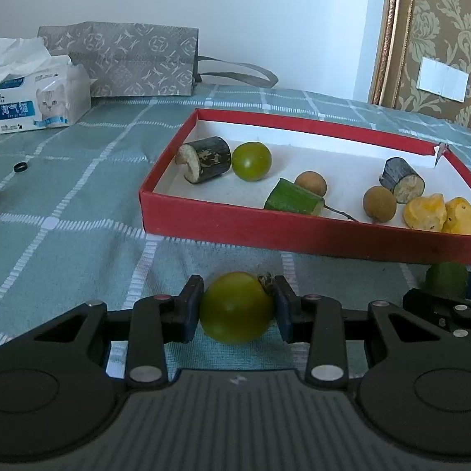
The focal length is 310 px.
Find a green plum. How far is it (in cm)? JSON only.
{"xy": [236, 308], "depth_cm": 12.5}
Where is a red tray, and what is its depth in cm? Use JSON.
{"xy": [323, 231], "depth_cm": 19.2}
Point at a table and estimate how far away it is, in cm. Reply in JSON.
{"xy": [75, 198], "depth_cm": 23.5}
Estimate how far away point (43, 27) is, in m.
0.395
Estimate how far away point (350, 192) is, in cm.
27.8
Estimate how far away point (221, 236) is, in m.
0.203
